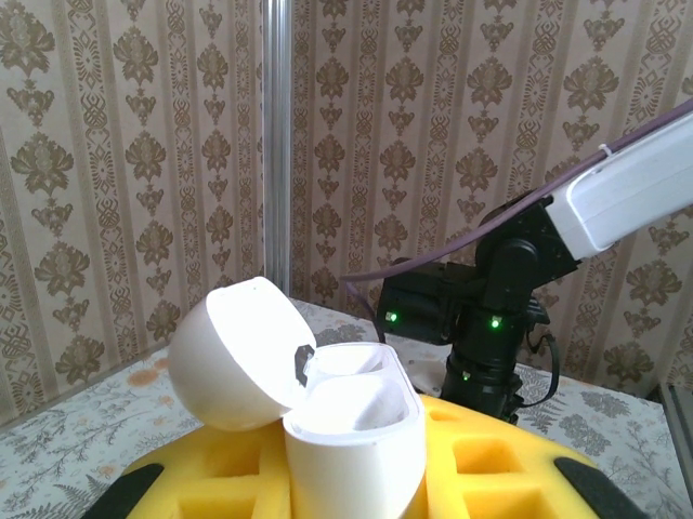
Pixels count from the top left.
is the white charging case @ (357, 422) closer than 4cm to the camera
Answer yes or no.
No.
Which object, the surface at (401, 57) or the surface at (148, 394), has more distance to the camera?
The surface at (401, 57).
How distant is the surface at (382, 332) from the white charging case @ (357, 422)?
About 33.2cm.
